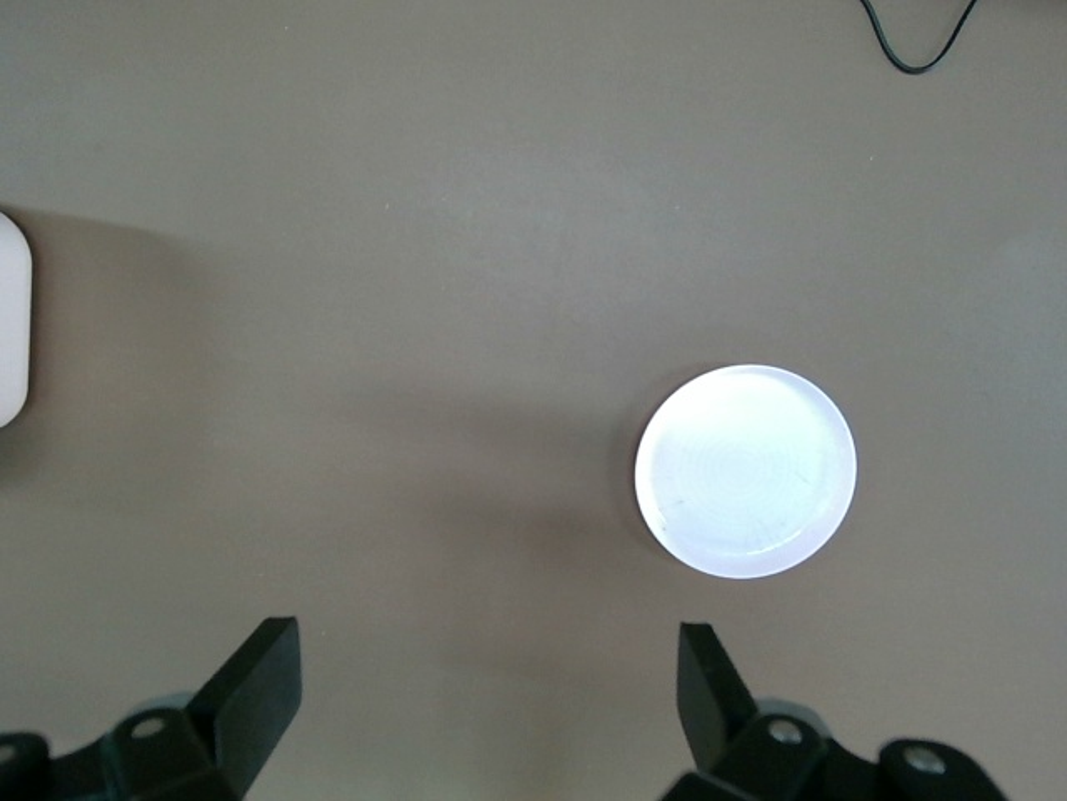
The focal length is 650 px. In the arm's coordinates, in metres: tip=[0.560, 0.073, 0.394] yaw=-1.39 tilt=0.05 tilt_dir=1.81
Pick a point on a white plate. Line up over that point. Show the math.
White plate: at (746, 474)
Spot straight below the gripper: (541, 417)
Gap right in the picture ~ 0.177 m
Gap up in the picture ~ -0.052 m
Picture right, in the arm's axes = (cos(yaw), sin(yaw)) = (cos(-1.39), sin(-1.39)) = (0.180, -0.984)
Picture up, in the arm's axes = (-sin(yaw), cos(yaw)) = (0.984, 0.180)
Move = gap right * picture right + gap up * picture up = 0.177 * (0.180, -0.984) + (-0.052) * (0.984, 0.180) = (-0.019, -0.184) m
Goal = tip + move = (0.560, 0.073) + (-0.019, -0.184) = (0.541, -0.111) m
Length of the move = sqrt((-0.019)**2 + (-0.184)**2) = 0.185 m
Lined up before moving (within 0.02 m)? 0.185 >= 0.02, so no
